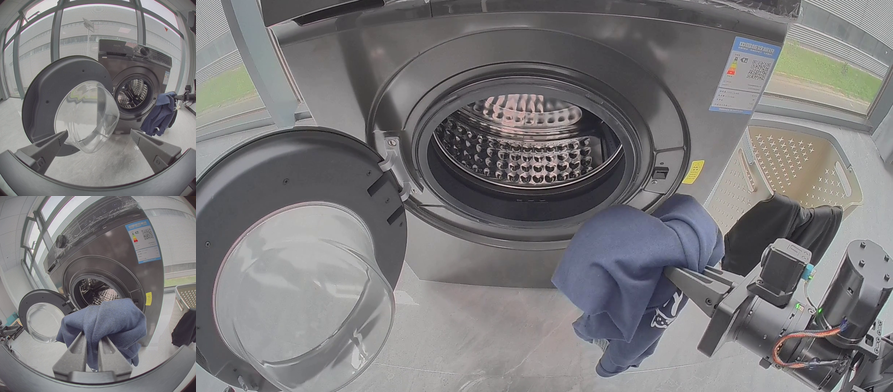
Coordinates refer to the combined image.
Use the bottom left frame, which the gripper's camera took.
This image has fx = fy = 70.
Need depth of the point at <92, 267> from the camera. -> 0.236 m.
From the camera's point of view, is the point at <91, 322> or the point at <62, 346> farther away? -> The point at <62, 346>.
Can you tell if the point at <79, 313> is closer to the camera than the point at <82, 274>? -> Yes.
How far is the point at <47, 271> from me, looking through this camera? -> 0.357 m.
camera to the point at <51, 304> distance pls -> 0.359 m.
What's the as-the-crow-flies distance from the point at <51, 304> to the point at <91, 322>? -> 0.405 m.
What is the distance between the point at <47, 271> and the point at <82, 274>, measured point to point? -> 0.292 m.
